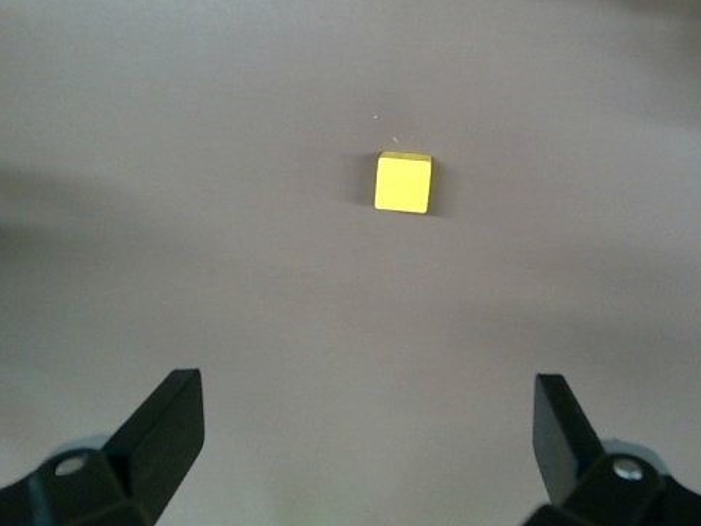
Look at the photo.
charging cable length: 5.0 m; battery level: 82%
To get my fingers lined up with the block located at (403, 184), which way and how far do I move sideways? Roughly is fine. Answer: Looks like 7 millimeters to the right.
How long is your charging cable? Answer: 5.0 m
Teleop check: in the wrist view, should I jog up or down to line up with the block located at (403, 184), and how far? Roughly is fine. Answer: Estimate: 15 millimeters up.
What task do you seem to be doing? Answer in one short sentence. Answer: I seem to be reaching to pick something up with an open gripper.
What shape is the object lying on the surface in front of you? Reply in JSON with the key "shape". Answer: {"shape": "cube"}
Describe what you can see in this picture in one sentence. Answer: A small yellow cube sits on a plain grey surface, with two black gripper fingers visible at the bottom corners.
